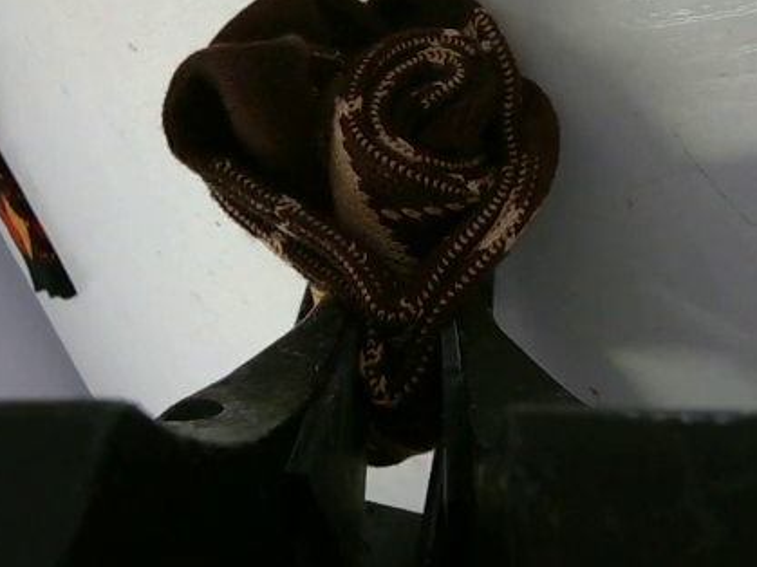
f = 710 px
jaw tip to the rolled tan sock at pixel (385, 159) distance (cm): 4.3
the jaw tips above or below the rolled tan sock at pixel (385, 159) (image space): below
